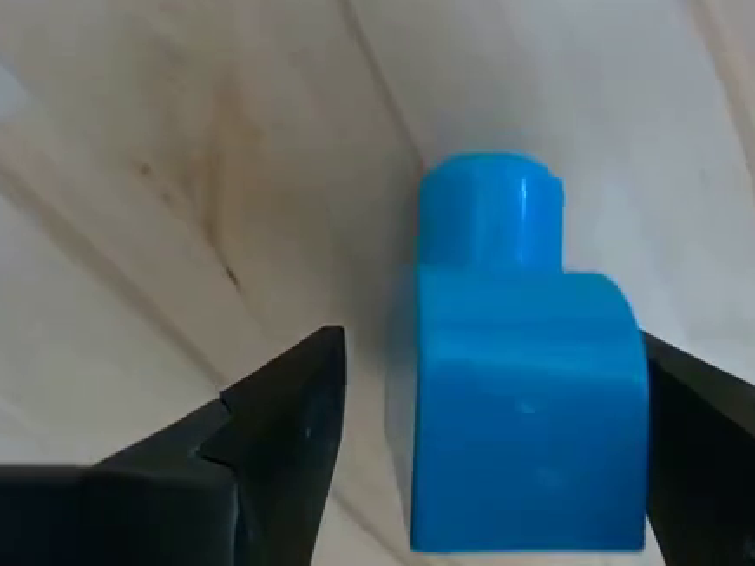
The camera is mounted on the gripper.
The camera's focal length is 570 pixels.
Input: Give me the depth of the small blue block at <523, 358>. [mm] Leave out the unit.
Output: 75
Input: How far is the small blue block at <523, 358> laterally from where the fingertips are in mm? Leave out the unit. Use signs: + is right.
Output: 4
